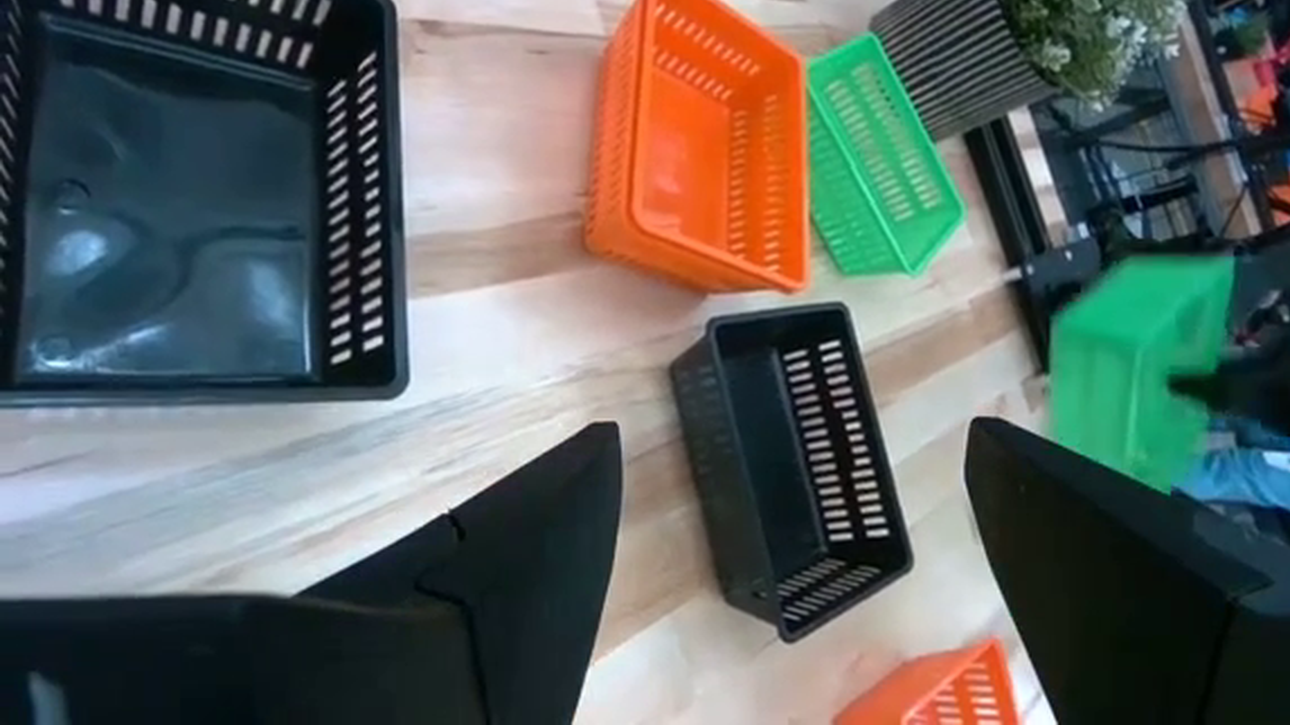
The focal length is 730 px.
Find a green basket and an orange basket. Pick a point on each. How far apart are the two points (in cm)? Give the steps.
Green basket: at (883, 160), depth ≈ 54.0 cm
Orange basket: at (699, 217), depth ≈ 43.7 cm
Offset across the image ≈ 14.5 cm
Depth offset = 54.0 − 43.7 = 10.3 cm
Straight-line distance = √(offset across the image² + depth offset²) = √(14.5² + 10.3²) = 17.8 cm
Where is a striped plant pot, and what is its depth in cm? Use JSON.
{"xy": [969, 73], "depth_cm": 59.0}
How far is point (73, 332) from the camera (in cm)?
23.3
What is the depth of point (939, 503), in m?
0.544
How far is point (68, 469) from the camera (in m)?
0.223
